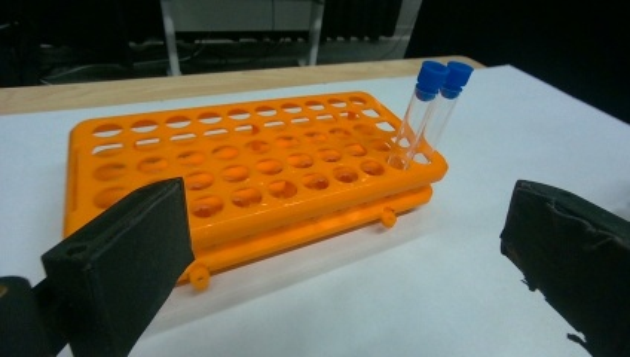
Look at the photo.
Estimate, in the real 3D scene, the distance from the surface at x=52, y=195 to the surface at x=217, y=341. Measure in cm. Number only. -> 16.4
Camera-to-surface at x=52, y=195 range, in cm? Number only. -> 22.7
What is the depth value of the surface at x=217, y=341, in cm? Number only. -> 17.2
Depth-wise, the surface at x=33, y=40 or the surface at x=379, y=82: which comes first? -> surface at x=379, y=82
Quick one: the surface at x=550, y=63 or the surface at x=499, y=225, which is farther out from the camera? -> surface at x=550, y=63
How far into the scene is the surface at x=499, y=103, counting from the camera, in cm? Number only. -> 46.3
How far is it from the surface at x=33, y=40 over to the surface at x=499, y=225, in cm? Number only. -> 205.5
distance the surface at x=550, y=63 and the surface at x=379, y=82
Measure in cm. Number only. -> 79.9
